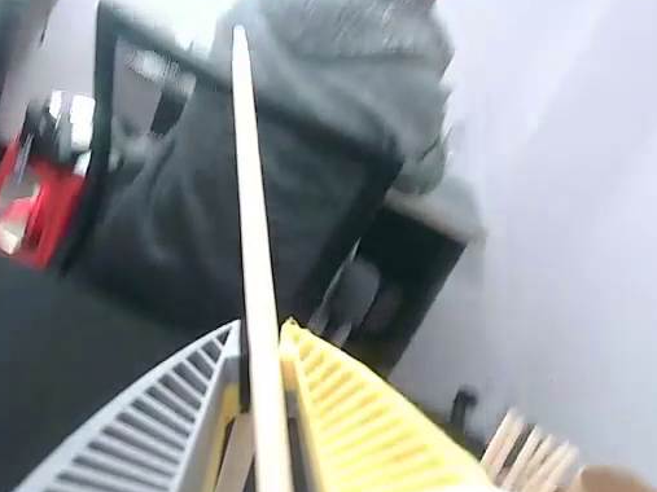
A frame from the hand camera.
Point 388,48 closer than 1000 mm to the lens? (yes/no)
Yes.
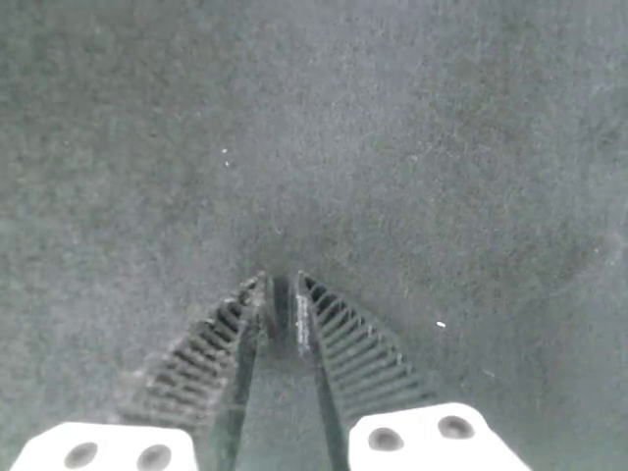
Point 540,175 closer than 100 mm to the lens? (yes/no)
No.
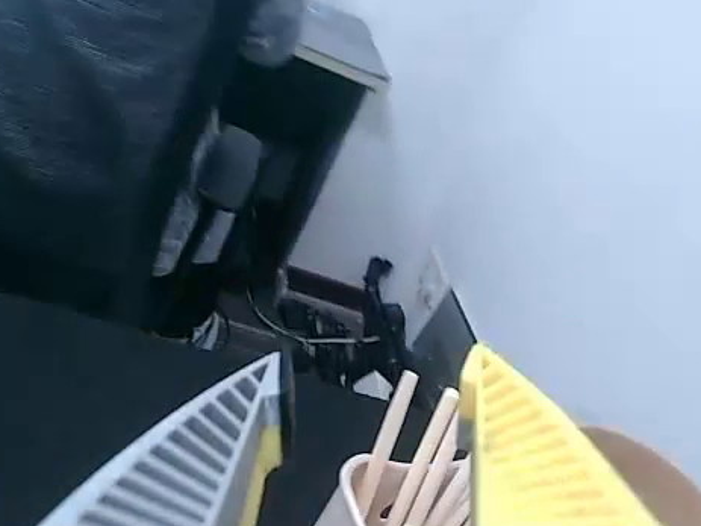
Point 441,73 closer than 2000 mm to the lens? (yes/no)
Yes.
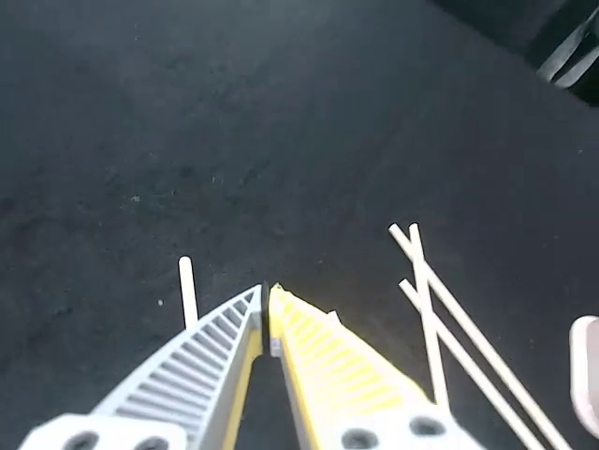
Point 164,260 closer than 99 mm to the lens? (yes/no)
No.
